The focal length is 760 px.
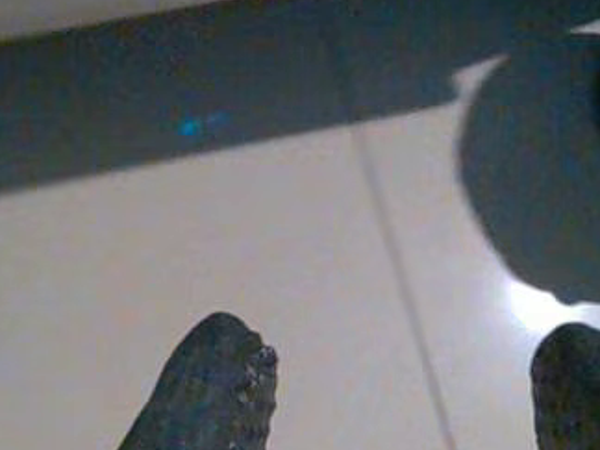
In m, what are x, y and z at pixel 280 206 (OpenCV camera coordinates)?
(-0.017, -0.015, 0.698)

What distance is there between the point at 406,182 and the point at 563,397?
0.63m

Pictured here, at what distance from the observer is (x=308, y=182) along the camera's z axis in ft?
2.31

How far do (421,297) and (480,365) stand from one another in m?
0.08

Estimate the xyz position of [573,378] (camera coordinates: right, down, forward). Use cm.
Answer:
(3.3, 1.8, 8.6)

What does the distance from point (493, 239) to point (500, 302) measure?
61 mm

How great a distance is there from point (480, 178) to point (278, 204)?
194 mm

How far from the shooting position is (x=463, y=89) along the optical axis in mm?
750

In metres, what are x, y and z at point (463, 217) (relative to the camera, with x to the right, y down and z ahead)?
(0.154, -0.006, 0.700)

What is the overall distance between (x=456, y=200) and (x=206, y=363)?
643 millimetres

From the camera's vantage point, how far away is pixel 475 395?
640 mm

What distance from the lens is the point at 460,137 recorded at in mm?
728

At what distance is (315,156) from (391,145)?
0.241 feet

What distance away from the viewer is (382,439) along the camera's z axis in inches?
24.69

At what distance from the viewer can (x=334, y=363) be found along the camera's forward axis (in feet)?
2.13

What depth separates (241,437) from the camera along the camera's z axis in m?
0.08

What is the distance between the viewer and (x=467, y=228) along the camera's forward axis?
696mm

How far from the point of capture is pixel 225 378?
0.08m
